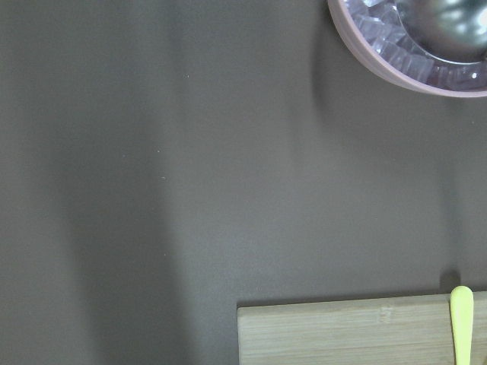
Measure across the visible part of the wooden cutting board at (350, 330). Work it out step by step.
Physical size ≈ 21.2 cm
Edge pixels: (238, 330), (450, 330)
Size in the image = 450 - 238 = 212 px
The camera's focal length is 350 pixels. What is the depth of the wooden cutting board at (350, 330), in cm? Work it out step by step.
Depth = focal length * physical size / size in the image = 350 * 21.2 / 212 = 35.0 cm
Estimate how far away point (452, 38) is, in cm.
24.2
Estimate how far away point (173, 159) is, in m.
0.331
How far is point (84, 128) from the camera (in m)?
0.325
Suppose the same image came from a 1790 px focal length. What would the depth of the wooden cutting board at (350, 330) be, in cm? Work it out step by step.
Depth = focal length * physical size / size in the image = 1790 * 21.2 / 212 = 179.0 cm
